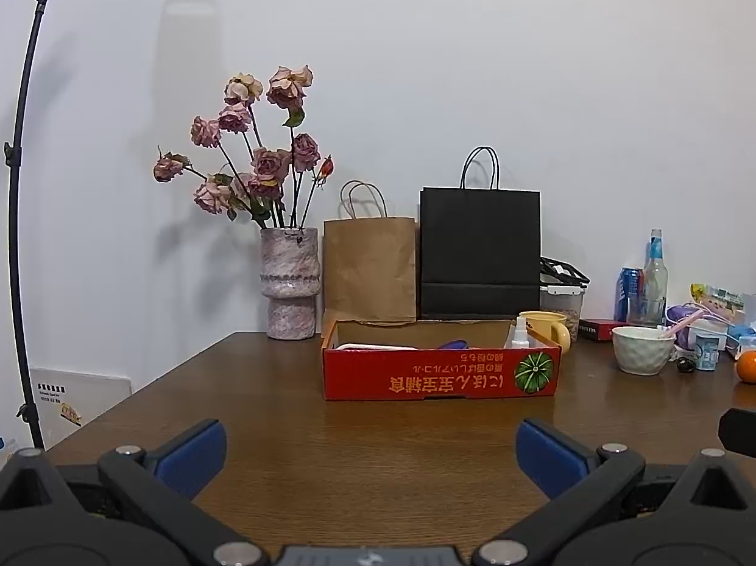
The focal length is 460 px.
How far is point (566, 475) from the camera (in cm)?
10.6
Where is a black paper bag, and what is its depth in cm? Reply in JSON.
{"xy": [480, 251], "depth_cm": 91.5}
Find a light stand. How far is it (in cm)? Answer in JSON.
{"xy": [13, 198], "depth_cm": 72.7}
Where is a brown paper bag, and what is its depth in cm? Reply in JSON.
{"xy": [370, 268], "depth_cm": 98.0}
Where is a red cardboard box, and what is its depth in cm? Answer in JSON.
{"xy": [440, 382], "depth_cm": 59.2}
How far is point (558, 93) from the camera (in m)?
0.952
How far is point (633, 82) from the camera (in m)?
0.929
